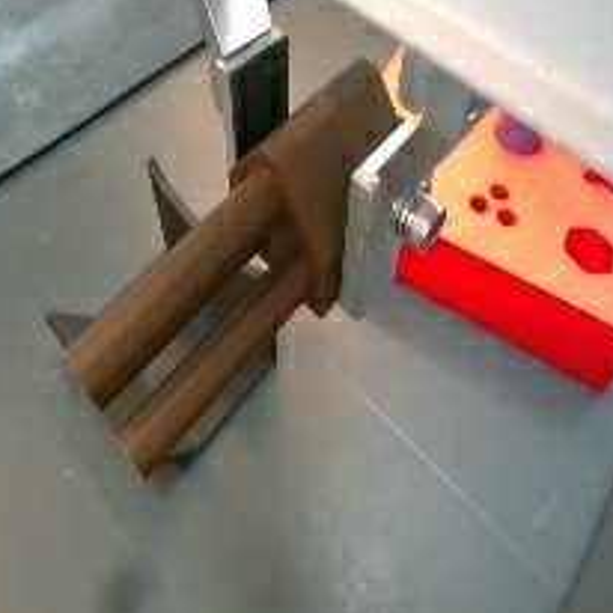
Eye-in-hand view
What's the distance to the point at (337, 376) from the camera position?
a: 16.3 centimeters
b: 7.9 centimeters
c: 3.9 centimeters
d: 33.5 centimeters
=> d
I'd like the distance from the camera to the point at (343, 61).
a: 91.5 centimeters
b: 52.1 centimeters
=> b
what is distance of the point at (421, 513) to the camera
a: 13.6 centimeters
b: 3.0 centimeters
c: 29.1 centimeters
d: 6.3 centimeters
=> c
Is the distance from the camera to the point at (468, 584) smaller than the distance from the camera to the point at (72, 13)?
a: No
b: Yes
=> b
Could you estimate how far the point at (138, 72) is from the camera?
a: 5.5 centimeters
b: 48.3 centimeters
c: 11.3 centimeters
d: 23.3 centimeters
=> b
